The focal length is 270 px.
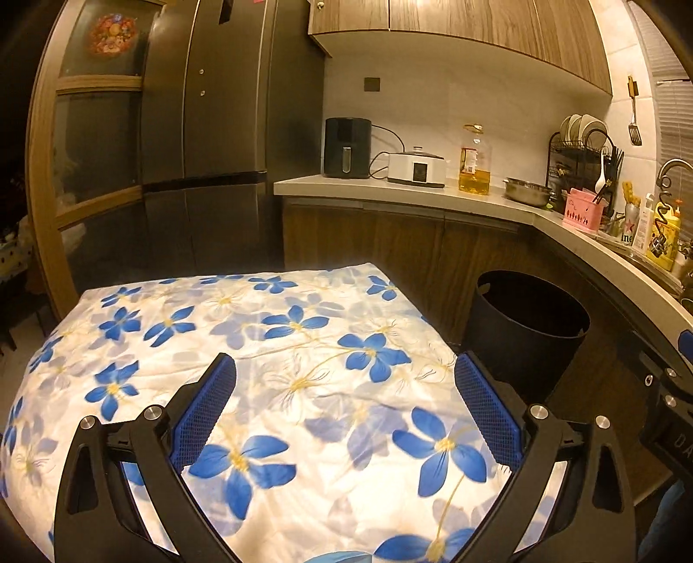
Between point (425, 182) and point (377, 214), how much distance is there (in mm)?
309

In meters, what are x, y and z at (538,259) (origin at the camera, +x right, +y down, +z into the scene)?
(0.672, -0.082, 0.752)

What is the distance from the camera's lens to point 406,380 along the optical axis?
304 millimetres

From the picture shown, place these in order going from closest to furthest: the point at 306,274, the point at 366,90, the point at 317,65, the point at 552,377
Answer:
the point at 552,377, the point at 306,274, the point at 317,65, the point at 366,90

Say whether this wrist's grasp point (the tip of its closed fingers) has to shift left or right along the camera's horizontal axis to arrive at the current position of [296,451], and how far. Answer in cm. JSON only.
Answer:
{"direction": "left", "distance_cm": 4.6}

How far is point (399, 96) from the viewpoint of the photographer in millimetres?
1147

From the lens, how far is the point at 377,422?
0.248 meters

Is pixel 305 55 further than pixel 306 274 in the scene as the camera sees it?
Yes

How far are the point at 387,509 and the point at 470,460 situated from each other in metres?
0.097

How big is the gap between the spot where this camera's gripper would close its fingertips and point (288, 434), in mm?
161

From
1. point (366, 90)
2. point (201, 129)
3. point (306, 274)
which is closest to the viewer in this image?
point (306, 274)

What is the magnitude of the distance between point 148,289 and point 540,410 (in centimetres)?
63.8

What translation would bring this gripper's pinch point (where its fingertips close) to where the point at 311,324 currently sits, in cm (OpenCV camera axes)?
(-5.0, 2.7, 26.8)

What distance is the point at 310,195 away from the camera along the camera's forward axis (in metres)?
0.927

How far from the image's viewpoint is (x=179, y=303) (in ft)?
1.380

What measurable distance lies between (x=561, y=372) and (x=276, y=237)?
1.005 m

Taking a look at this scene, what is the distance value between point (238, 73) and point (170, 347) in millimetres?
892

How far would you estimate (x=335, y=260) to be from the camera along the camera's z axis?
1034 millimetres

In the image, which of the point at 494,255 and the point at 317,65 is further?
the point at 317,65

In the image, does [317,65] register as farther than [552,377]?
Yes

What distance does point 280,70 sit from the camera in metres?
0.756

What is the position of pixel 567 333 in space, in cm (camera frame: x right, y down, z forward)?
(41.2, 9.3, 36.2)

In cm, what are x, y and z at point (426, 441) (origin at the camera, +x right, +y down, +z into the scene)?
(8.2, 16.0, 22.7)

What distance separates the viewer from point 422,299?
1017 mm

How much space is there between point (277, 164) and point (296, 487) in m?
1.015

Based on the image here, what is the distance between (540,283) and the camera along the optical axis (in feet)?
1.400

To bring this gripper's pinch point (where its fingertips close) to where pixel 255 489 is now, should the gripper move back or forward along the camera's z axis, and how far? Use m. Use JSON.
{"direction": "forward", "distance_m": 0.042}
